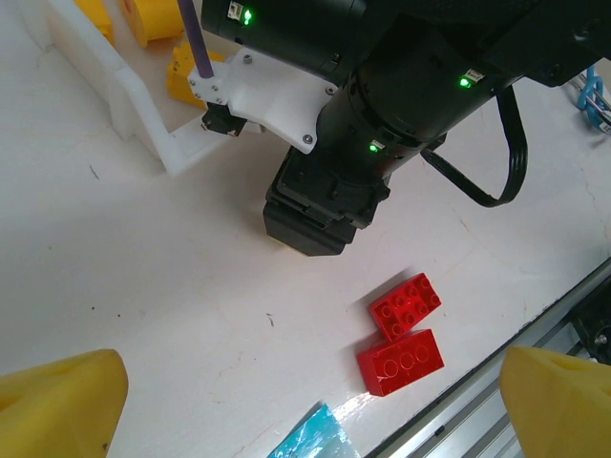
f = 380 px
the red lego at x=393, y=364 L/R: right
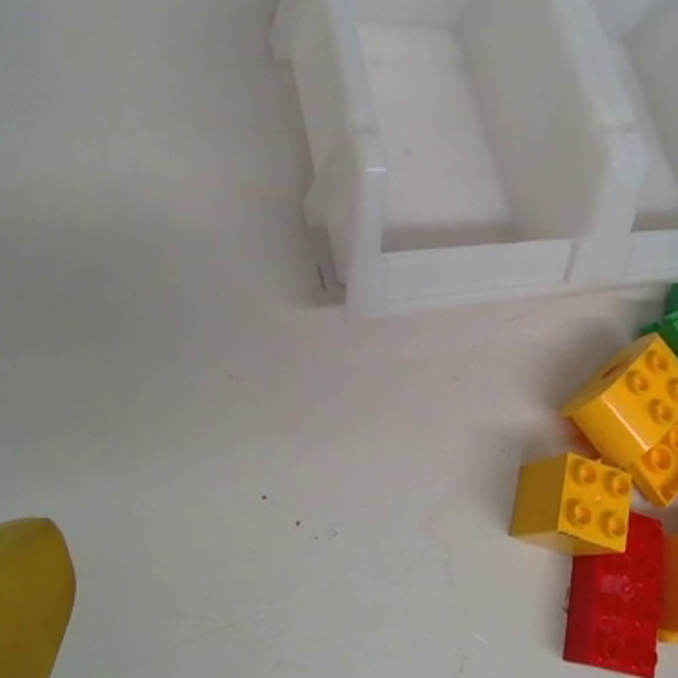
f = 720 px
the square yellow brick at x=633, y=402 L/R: right
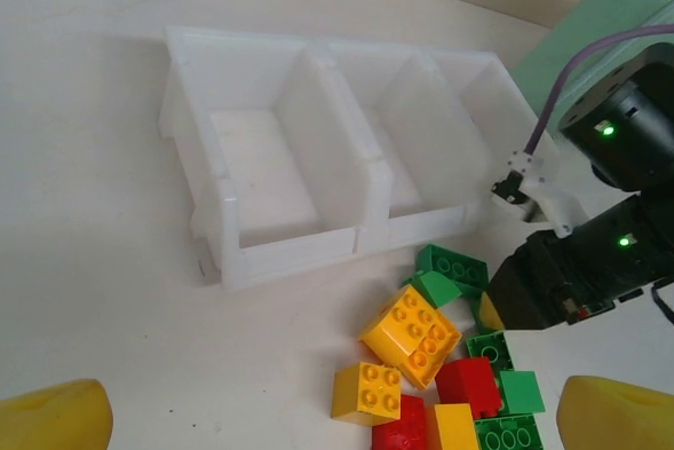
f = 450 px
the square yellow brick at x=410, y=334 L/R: right
